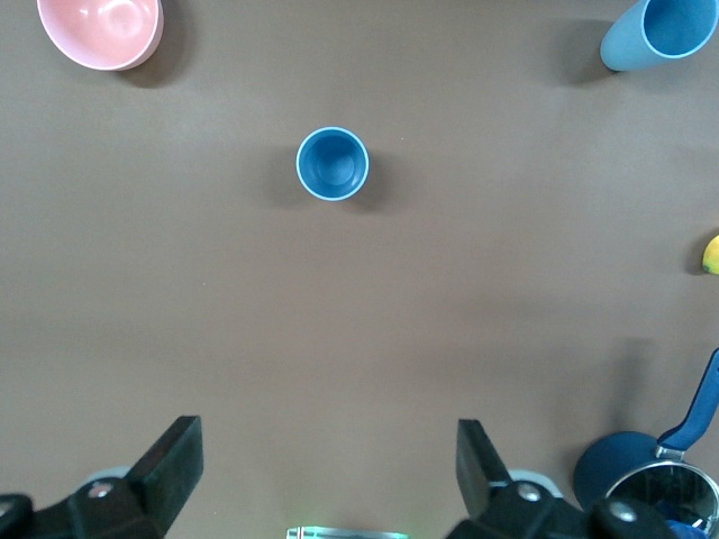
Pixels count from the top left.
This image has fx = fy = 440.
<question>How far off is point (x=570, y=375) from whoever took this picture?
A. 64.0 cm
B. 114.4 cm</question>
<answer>A</answer>
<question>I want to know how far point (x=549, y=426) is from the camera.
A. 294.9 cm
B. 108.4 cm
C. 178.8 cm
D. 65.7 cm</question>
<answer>D</answer>
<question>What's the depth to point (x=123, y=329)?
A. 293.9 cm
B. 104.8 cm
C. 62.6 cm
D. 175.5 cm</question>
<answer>C</answer>
